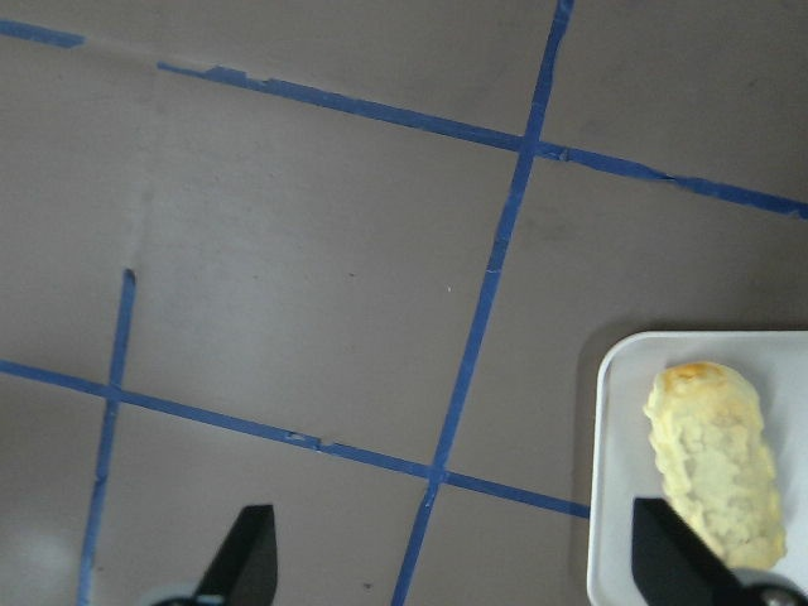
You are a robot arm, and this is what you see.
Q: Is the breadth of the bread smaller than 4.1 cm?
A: no
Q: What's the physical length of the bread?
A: roughly 13.1 cm
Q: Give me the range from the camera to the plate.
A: roughly 38.7 cm
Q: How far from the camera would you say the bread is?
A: roughly 35.9 cm
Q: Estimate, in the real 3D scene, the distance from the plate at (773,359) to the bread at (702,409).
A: roughly 7.3 cm
